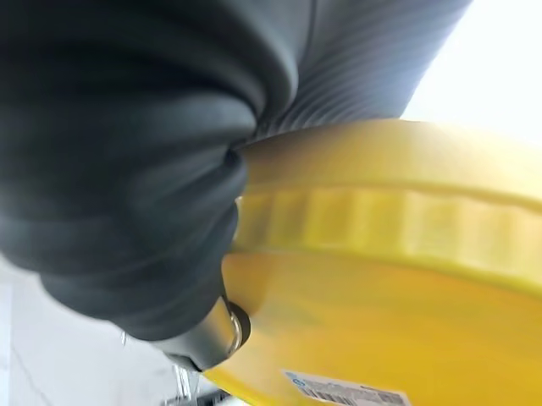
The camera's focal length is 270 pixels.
please estimate depth for point column 307, row 89 about 7.5 centimetres
please estimate depth for point column 434, row 289 about 7.1 centimetres
please estimate depth for point column 445, row 316 about 7.9 centimetres
